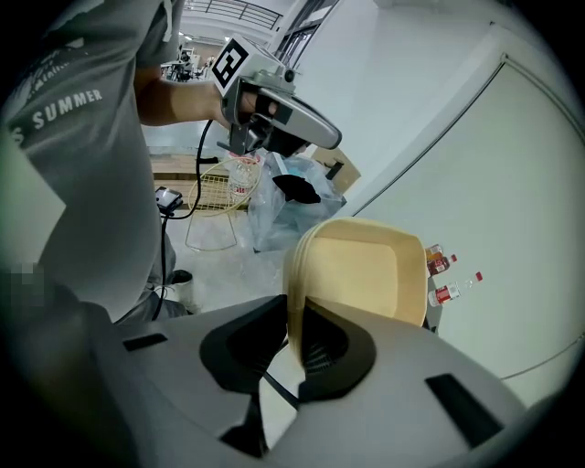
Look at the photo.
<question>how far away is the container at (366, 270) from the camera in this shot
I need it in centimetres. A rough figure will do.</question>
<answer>15 centimetres</answer>
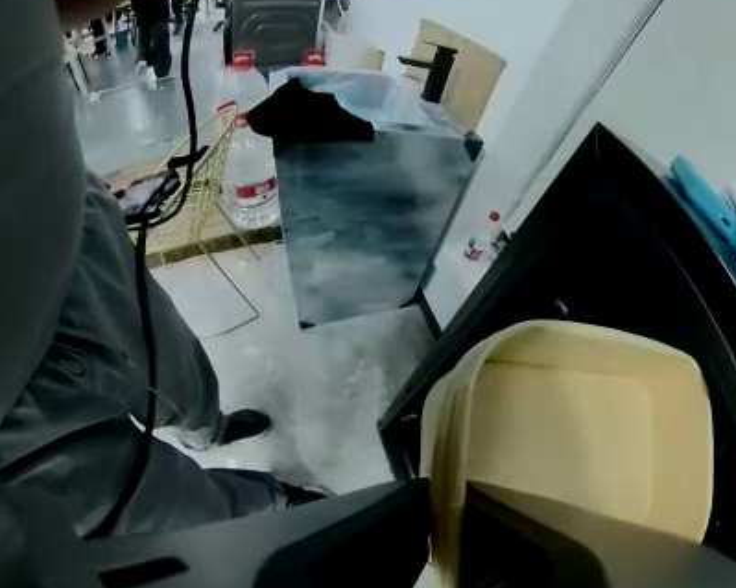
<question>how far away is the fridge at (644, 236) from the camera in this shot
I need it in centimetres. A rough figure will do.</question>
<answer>12 centimetres</answer>
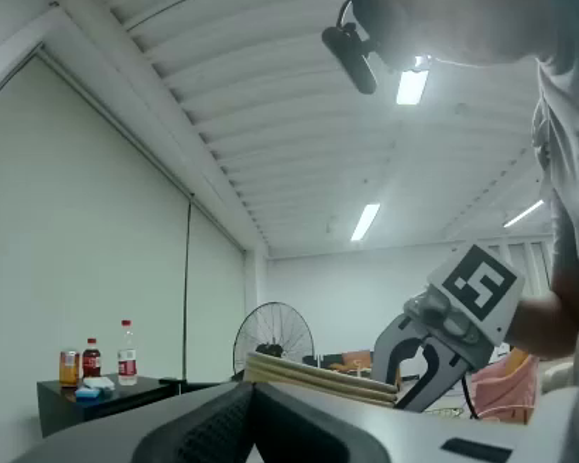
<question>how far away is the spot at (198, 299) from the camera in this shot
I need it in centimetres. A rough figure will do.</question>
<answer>189 centimetres</answer>
